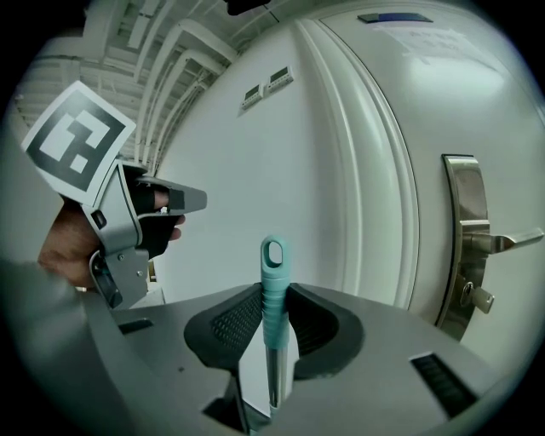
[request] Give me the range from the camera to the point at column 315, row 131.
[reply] ~21.4 cm
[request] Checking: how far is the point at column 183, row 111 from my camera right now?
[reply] ~114.8 cm
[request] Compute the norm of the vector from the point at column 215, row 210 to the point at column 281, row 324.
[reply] ~38.6 cm
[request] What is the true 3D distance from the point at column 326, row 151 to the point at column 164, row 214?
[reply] ~24.4 cm
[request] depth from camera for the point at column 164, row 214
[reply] ~9.3 cm
